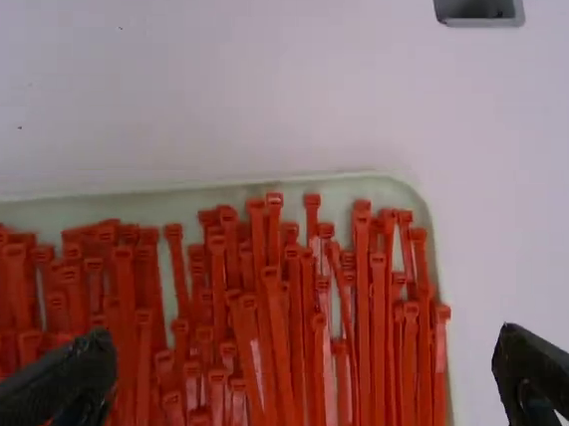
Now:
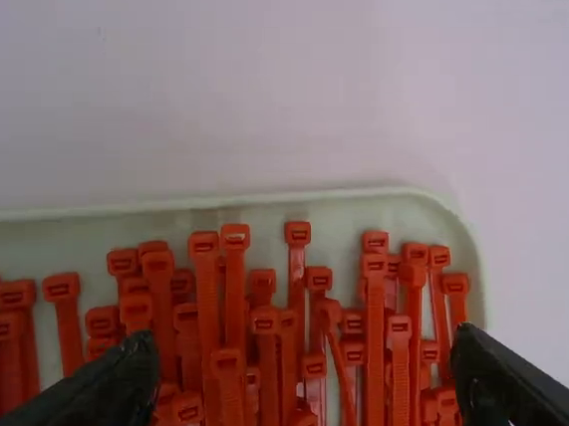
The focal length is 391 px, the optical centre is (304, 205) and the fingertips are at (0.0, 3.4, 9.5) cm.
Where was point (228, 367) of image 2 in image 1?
[271, 276]
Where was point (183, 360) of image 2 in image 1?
[244, 275]
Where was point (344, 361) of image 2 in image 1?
[342, 281]
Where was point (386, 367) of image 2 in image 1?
[369, 286]
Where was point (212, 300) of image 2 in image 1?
[261, 238]
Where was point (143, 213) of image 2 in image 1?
[217, 188]
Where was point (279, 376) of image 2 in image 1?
[301, 287]
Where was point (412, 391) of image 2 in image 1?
[386, 301]
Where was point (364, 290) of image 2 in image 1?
[355, 236]
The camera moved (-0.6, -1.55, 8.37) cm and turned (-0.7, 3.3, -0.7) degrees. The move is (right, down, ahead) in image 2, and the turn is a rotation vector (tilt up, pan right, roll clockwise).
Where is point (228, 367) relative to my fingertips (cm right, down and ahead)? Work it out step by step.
Match in image 1: (271, 276)
Lens distortion: small
Corrected for the turn = (271, 276) rotated by (0.7, -3.3, 0.7) degrees = (247, 271)
Disparity in y = 271 - 367 = -96 px
Pixels from centre = 271 - 205 = 66 px
Depth = (focal length * move down - pixels from centre * move ahead) / disparity = (391 * (-1.55) - 66 * 8.37) / (-96) = (-606.05 - 552.42) / (-96) = -1158.47 / (-96) = 12.1 cm
Right of the camera = (x - centre x) * depth / focal length = (228 - 304) * 12.1 / 391 = -2.4 cm
Down from the camera = (y - centre y) * depth / focal length = (367 - 205) * 12.1 / 391 = 5.0 cm
Offset = (right, down, depth) - fingertips = (-2.4, 5.0, 12.1) - (0.0, 3.4, 9.5) = (-2.4, 1.6, 2.6) cm
Between the fingers? no
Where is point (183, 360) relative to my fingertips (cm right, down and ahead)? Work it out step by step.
Match in image 1: (244, 275)
Lens distortion: small
Corrected for the turn = (244, 275) rotated by (0.7, -3.3, 0.7) degrees = (220, 270)
Disparity in y = 270 - 360 = -90 px
Pixels from centre = 270 - 205 = 65 px
Depth = (focal length * move down - pixels from centre * move ahead) / disparity = (391 * (-1.55) - 65 * 8.37) / (-90) = (-606.05 - 544.05) / (-90) = -1150.1 / (-90) = 12.8 cm
Right of the camera = (x - centre x) * depth / focal length = (183 - 304) * 12.8 / 391 = -4.0 cm
Down from the camera = (y - centre y) * depth / focal length = (360 - 205) * 12.8 / 391 = 5.1 cm
Offset = (right, down, depth) - fingertips = (-4.0, 5.1, 12.8) - (0.0, 3.4, 9.5) = (-4.0, 1.7, 3.3) cm
Between the fingers? no
